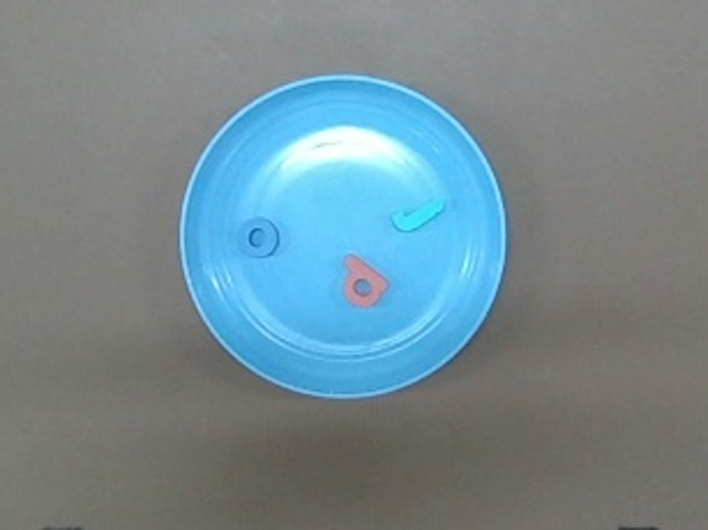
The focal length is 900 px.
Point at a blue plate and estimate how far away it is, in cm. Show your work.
Pixel: (324, 141)
Edge pixels: (181, 238), (506, 238)
Size in the image = 506 − 181 = 325 px
True size ≈ 19.6 cm
Distance = focal length × true size / size in the image = 900 × 19.6 / 325 = 54.3 cm
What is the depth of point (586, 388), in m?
0.58
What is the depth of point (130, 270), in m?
0.56
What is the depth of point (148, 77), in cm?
55.2
